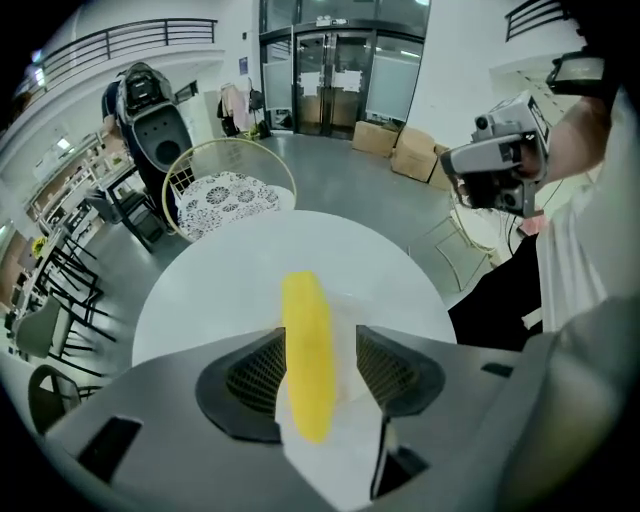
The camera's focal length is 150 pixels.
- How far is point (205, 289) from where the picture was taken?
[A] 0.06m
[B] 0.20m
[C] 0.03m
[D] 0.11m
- [B]
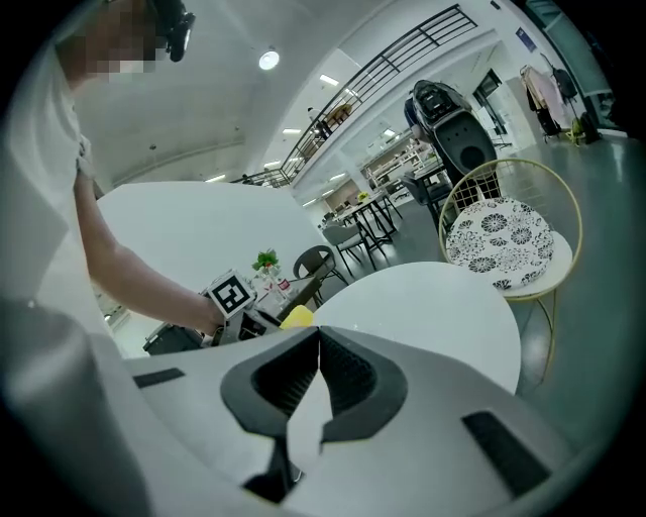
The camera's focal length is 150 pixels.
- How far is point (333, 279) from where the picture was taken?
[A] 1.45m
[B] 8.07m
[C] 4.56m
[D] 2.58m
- [D]
